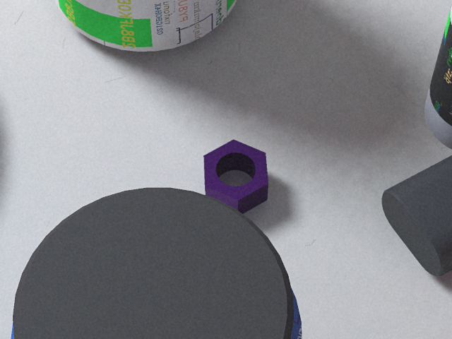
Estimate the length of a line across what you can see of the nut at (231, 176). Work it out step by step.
Actual size ≈ 2.6 cm
Edges: (204, 177), (267, 175)
Apparent size = √((267 − 204)² + (177 − 175)²) = 63 px
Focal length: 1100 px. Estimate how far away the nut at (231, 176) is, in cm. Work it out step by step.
Distance = focal length × actual size / apparent size = 1100 × 2.6 / 63 = 45.4 cm
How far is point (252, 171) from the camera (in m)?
0.456
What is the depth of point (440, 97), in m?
0.453
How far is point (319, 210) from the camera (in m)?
0.453
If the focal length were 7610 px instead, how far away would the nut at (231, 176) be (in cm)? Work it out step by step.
Distance = focal length × actual size / apparent size = 7610 × 2.6 / 63 = 314.1 cm
